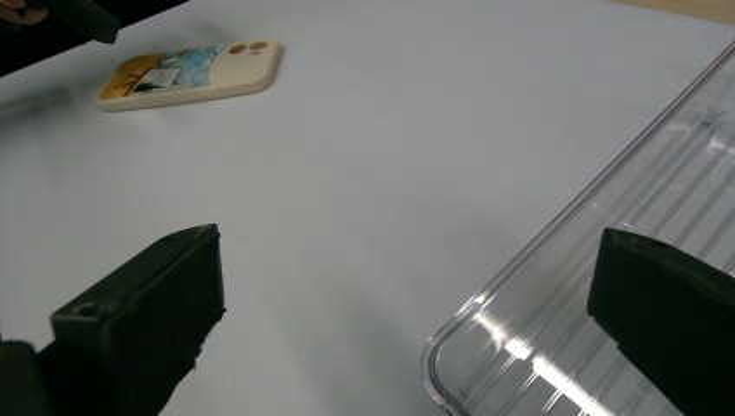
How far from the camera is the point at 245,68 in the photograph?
330mm

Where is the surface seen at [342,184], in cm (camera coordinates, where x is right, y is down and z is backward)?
(-1.5, -1.6, -23.9)

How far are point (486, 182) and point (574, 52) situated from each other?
5.80 inches

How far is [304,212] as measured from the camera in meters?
0.231

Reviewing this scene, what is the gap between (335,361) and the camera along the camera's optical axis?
0.174 m

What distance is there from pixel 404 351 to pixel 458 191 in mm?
97

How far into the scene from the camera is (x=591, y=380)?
0.152 metres

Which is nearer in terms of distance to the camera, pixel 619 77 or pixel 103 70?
pixel 619 77

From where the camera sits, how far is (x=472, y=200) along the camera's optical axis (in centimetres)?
21.6

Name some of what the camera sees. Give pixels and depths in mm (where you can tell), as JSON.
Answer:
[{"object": "clear ribbed tray", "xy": [567, 274]}, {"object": "phone case", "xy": [189, 71], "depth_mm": 341}]

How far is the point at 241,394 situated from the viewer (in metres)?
0.172

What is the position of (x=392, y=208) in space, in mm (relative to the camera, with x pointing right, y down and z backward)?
(16, 0, -221)

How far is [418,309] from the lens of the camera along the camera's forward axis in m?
0.183

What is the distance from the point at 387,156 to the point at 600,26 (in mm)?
210

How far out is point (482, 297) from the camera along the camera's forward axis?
0.181 m

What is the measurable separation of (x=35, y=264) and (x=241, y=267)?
0.147 metres

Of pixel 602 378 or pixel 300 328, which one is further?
pixel 300 328

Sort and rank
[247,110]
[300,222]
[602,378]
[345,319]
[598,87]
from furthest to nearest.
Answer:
1. [247,110]
2. [598,87]
3. [300,222]
4. [345,319]
5. [602,378]
